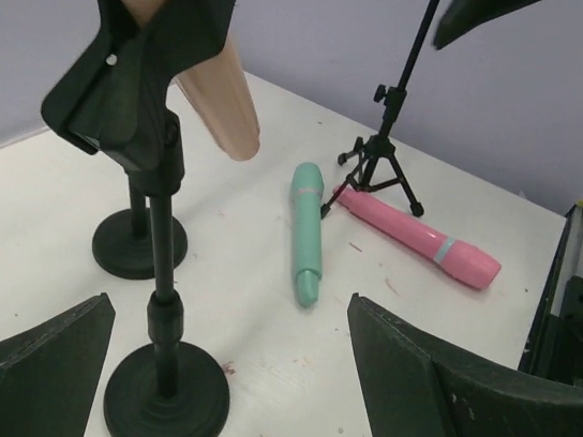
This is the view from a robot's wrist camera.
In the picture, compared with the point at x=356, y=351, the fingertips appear higher.
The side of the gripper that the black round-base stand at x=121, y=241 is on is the left.
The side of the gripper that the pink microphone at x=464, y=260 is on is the right.
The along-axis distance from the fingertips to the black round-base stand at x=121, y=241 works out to 9.4 in.
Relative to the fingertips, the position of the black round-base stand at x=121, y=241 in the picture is higher.
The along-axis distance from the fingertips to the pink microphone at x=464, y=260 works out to 9.3 in.
